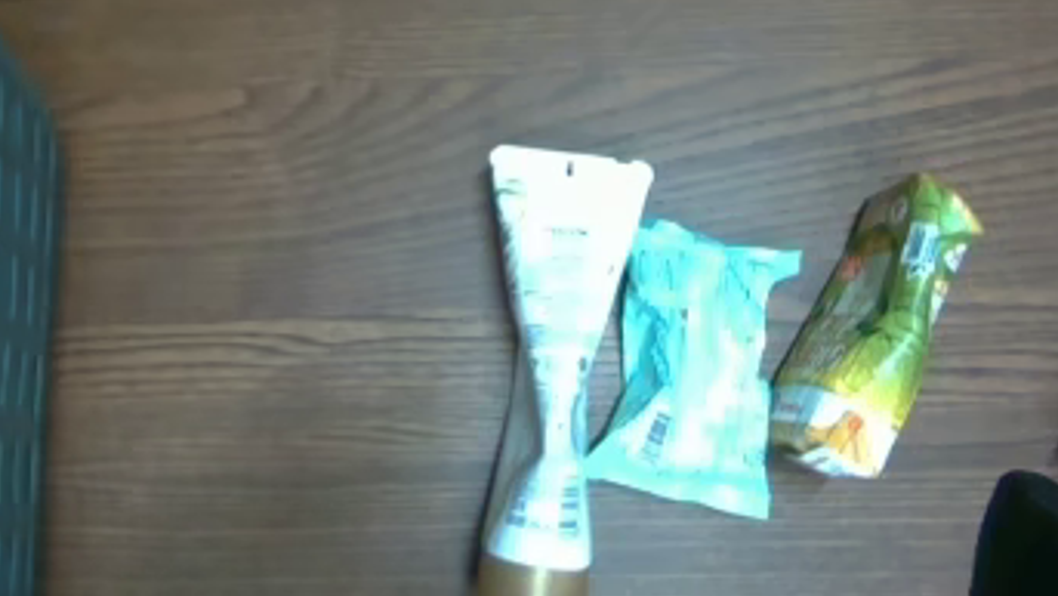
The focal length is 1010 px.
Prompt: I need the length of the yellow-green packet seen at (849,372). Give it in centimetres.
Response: 13.7 cm

